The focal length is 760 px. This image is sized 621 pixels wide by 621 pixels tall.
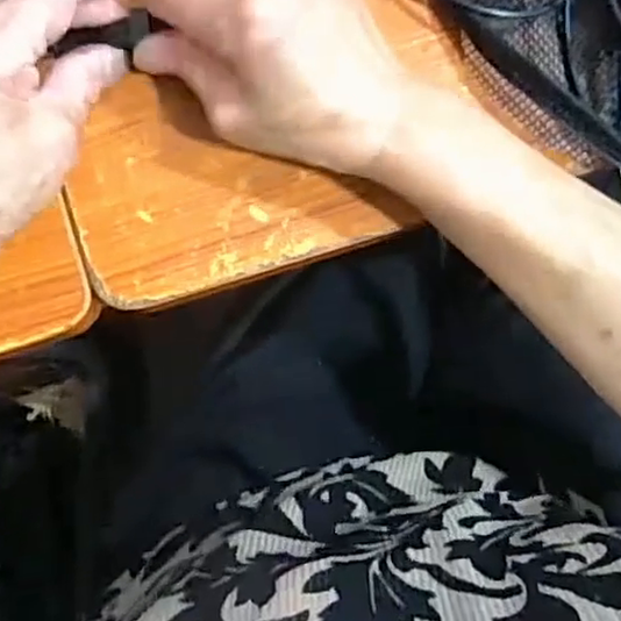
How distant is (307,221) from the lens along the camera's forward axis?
0.36 m

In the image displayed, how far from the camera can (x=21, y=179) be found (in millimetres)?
298

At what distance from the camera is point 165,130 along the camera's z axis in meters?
0.35

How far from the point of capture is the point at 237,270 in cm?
35.2

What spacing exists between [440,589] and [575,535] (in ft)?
0.18

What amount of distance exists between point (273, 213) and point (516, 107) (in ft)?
0.44

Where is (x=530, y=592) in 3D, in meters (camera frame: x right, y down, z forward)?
(0.077, 0.097, 0.270)

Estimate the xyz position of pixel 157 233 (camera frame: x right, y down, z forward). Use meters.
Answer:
(-0.071, -0.038, 0.351)

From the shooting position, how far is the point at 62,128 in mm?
308

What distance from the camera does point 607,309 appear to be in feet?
1.02

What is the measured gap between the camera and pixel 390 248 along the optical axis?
0.47m

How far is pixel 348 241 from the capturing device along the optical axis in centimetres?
35.8

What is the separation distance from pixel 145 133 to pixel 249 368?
162mm

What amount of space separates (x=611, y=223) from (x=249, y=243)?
6.32 inches

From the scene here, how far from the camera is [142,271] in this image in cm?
34.9

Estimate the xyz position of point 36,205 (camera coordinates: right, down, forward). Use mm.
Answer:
(-111, -44, 308)
